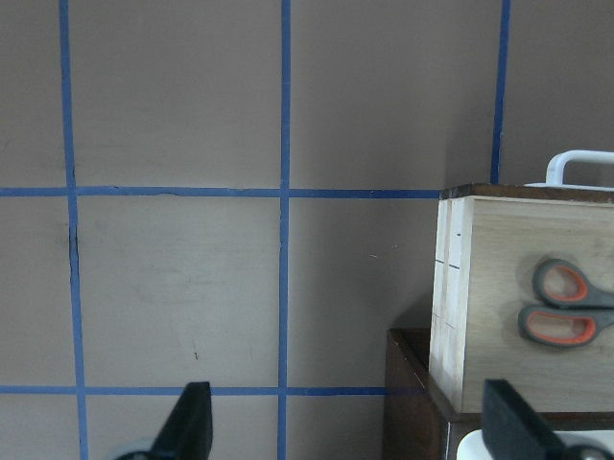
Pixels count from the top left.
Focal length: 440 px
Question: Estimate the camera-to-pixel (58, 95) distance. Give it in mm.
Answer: 493

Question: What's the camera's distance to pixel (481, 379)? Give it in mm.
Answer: 406

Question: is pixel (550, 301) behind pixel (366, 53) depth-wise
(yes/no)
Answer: no

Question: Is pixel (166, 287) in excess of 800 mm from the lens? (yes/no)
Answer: no

